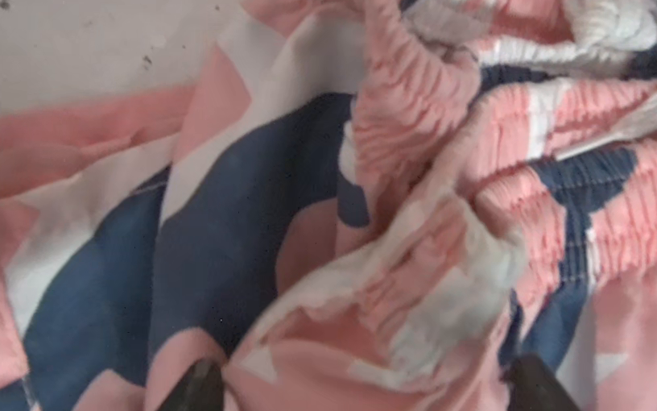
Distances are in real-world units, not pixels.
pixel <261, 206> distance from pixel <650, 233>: 9 centimetres
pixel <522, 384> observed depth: 9 centimetres
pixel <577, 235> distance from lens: 12 centimetres
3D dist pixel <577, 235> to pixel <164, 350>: 9 centimetres
